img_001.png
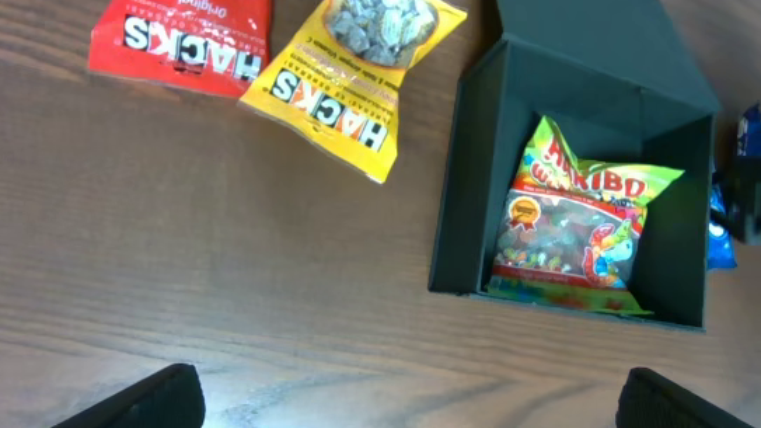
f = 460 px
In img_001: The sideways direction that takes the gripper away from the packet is left.
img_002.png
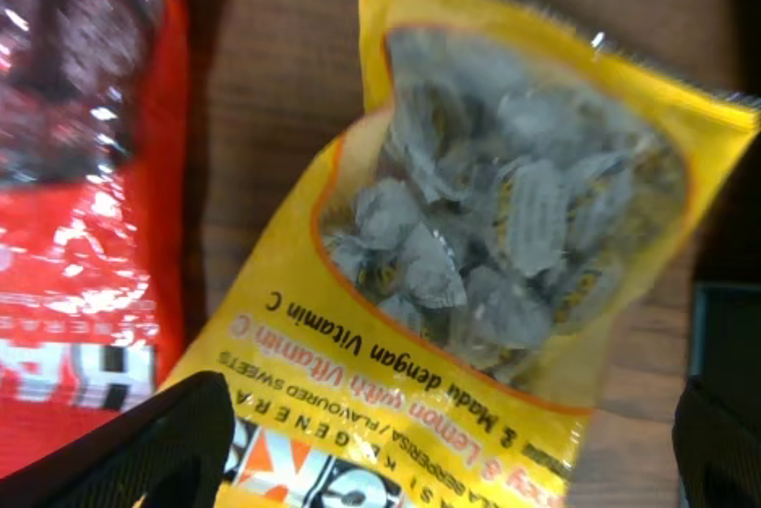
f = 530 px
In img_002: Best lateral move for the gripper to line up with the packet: right.
